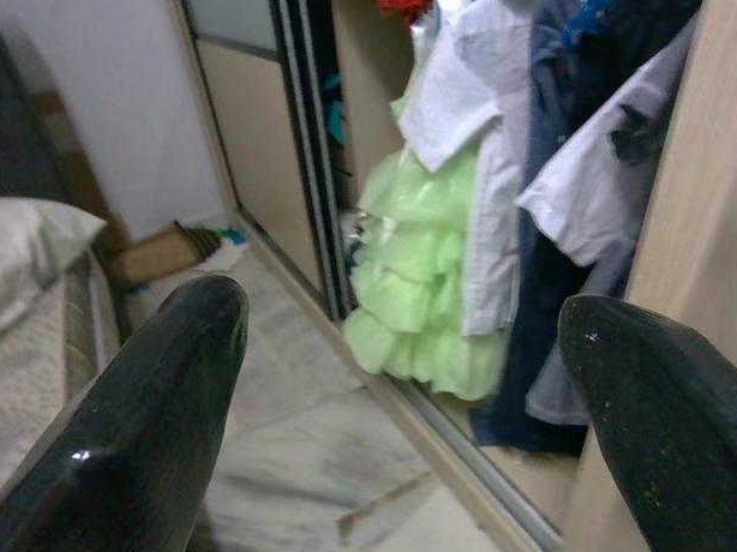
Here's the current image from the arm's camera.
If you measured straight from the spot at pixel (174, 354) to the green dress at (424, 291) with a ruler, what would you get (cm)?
~69.8 cm.

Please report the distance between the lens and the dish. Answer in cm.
Not in this picture.

